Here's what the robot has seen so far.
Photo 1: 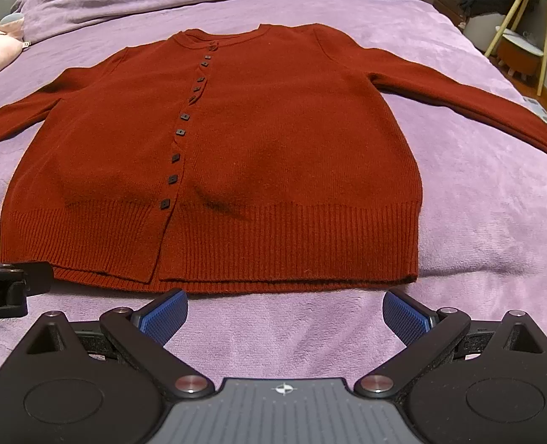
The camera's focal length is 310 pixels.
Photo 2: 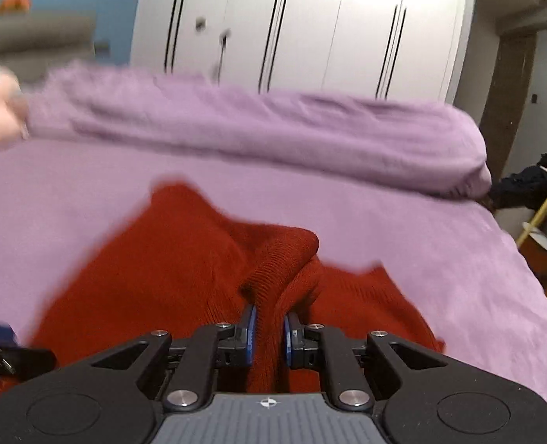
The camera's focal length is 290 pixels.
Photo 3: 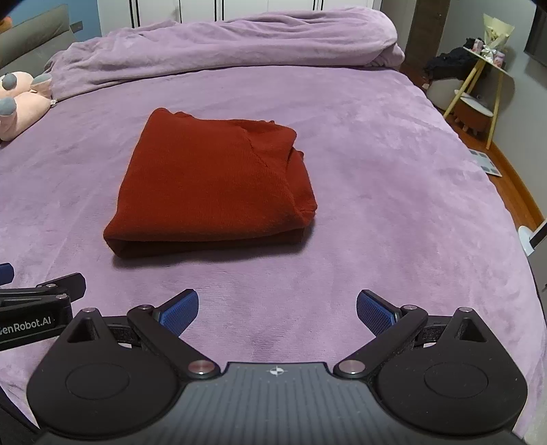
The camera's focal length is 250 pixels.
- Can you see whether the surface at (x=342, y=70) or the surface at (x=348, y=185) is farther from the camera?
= surface at (x=342, y=70)
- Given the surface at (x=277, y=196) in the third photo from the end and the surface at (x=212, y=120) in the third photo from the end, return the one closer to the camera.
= surface at (x=277, y=196) in the third photo from the end
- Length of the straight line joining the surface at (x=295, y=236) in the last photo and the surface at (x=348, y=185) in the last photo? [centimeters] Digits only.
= 12.1
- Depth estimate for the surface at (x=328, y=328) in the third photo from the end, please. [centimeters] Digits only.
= 22.6
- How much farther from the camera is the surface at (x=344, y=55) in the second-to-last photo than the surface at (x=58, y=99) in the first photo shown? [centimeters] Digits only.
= 127.6
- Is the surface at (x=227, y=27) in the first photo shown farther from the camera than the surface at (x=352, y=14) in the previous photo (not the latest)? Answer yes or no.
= no
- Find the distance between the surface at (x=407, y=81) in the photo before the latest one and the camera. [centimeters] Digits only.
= 162.9
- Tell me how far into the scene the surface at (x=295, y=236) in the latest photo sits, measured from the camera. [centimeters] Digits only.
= 26.9
